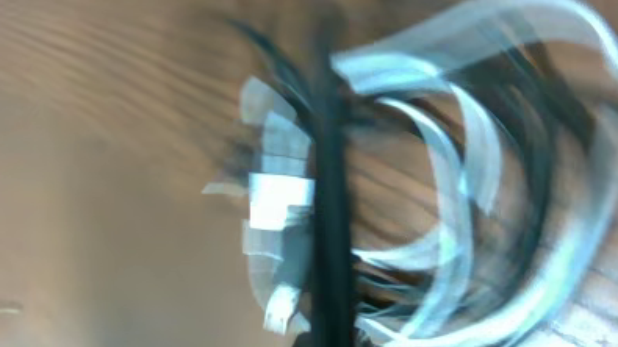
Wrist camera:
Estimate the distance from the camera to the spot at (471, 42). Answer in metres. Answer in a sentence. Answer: The spot at (471, 42) appears at a camera distance of 0.181 metres.
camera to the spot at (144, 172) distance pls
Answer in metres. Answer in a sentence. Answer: The estimated depth of the spot at (144, 172) from the camera is 0.333 metres.
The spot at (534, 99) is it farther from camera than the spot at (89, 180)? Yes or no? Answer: No.
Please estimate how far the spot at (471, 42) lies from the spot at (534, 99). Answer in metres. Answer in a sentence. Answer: The actual distance between the spot at (471, 42) and the spot at (534, 99) is close to 0.031 metres.
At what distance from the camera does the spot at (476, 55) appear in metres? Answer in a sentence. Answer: The distance between the camera and the spot at (476, 55) comes out to 0.180 metres.
